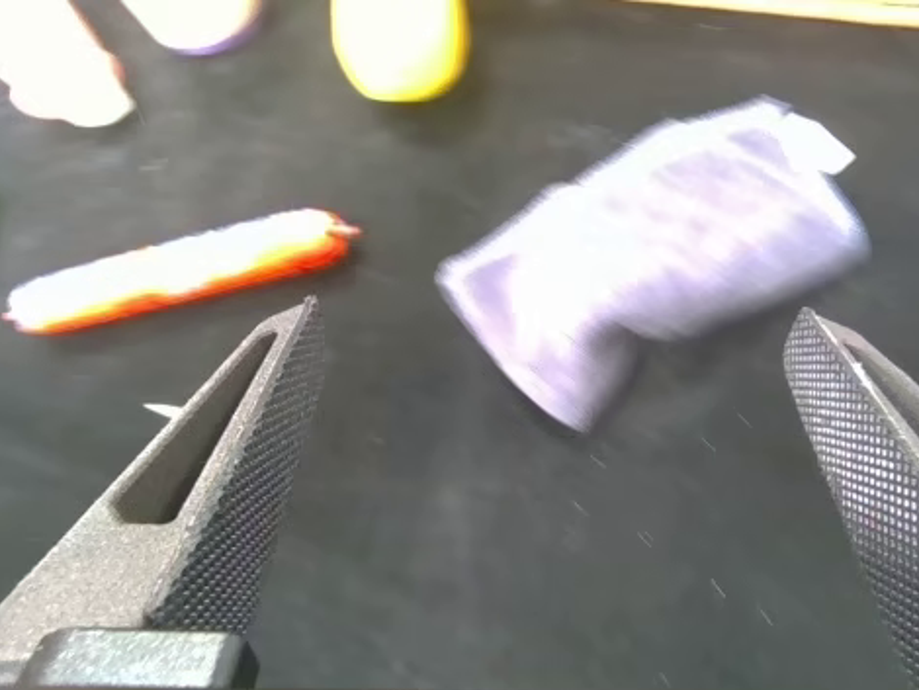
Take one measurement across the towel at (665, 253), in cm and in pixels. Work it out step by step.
Actual size ≈ 8.8 cm
Edge pixels: (607, 158), (711, 328)
Apparent size = sqrt((711 - 607)^2 + (328 - 158)^2) = 199 px
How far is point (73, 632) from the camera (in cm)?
6.7
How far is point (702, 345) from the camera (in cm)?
27.9
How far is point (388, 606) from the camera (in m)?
0.265
